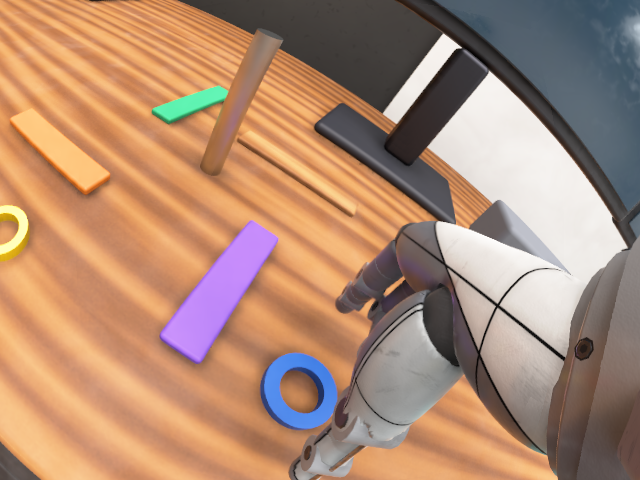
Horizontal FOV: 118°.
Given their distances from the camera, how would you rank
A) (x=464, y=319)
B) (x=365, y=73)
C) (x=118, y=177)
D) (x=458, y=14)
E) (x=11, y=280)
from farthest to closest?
1. (x=365, y=73)
2. (x=458, y=14)
3. (x=118, y=177)
4. (x=11, y=280)
5. (x=464, y=319)

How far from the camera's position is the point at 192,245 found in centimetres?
21.9

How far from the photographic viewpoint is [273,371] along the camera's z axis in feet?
0.59

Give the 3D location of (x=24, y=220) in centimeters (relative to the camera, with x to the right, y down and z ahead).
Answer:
(-19.8, -1.3, 14.1)

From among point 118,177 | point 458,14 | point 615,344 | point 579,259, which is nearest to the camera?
point 615,344

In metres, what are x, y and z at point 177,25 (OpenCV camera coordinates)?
(-0.312, -0.469, 0.517)

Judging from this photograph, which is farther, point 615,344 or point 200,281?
point 200,281

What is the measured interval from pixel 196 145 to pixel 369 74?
67.88 inches

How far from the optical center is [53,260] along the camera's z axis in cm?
14.9

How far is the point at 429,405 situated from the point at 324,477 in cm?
12.4

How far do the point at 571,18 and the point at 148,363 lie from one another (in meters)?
0.64

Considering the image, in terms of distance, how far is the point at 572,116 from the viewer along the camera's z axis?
358 mm

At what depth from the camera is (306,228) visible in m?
0.30

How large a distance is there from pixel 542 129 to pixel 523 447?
6.190ft

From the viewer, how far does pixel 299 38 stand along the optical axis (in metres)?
1.66

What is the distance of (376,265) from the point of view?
0.526 feet

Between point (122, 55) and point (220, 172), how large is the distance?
29.0 cm

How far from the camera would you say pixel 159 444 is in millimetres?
124

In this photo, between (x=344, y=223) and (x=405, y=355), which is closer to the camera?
(x=405, y=355)

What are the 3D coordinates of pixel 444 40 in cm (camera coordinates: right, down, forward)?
(69.1, -110.7, 138.3)

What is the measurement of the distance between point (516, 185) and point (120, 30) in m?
2.11

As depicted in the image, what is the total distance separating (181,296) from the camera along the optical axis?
0.19m
